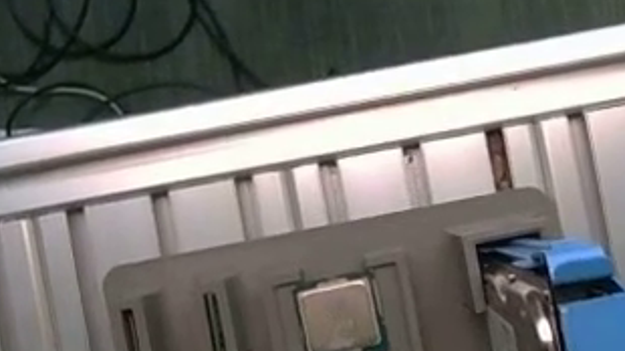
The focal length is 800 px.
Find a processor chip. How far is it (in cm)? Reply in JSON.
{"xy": [335, 309], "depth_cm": 35.2}
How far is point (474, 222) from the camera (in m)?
0.366
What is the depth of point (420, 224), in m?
0.367
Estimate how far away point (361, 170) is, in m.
0.375
